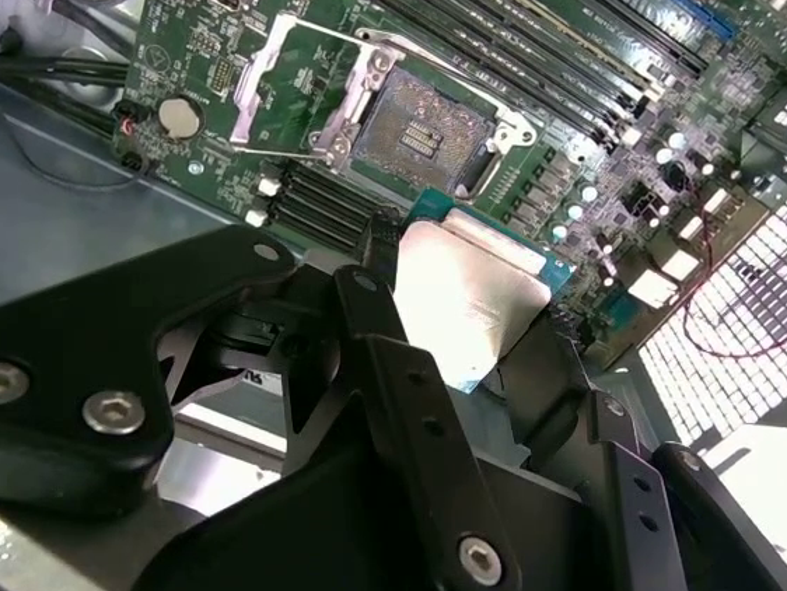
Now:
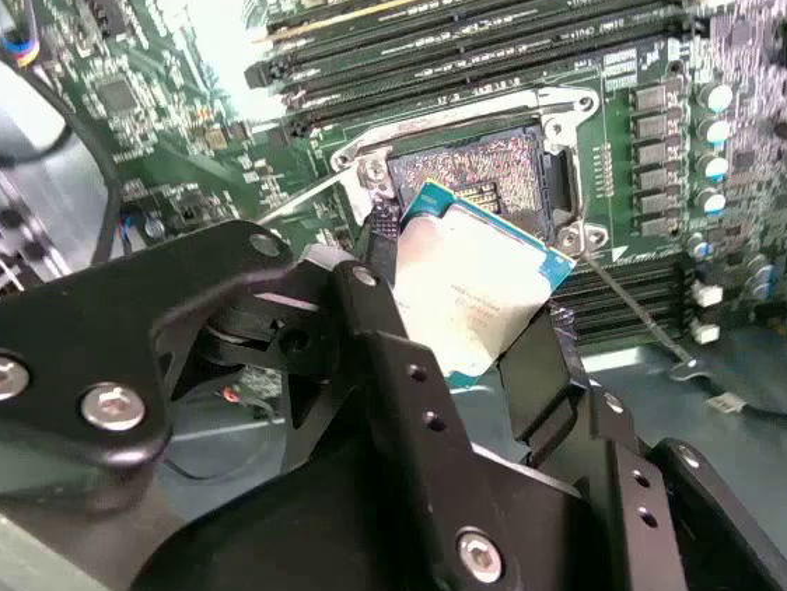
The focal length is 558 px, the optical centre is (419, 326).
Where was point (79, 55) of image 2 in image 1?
out of view
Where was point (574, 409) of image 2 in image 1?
on the gripper
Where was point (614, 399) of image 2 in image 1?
on the gripper
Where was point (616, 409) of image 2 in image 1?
on the gripper
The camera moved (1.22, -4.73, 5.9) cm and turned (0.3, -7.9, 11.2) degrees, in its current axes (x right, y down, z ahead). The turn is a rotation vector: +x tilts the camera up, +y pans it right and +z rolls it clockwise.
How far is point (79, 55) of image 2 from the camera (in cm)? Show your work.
Match in image 1: out of view, so can't triangulate
Depth ≈ 20.1 cm
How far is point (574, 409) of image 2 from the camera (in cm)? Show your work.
Match in image 1: it moves with the camera, so can't triangulate
Depth ≈ 12.2 cm
